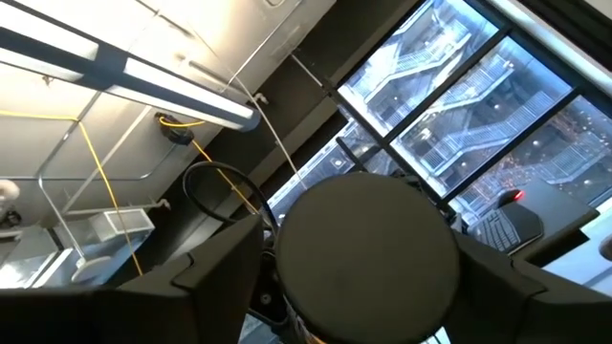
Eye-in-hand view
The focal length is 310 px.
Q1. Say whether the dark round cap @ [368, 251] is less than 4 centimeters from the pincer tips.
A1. Yes.

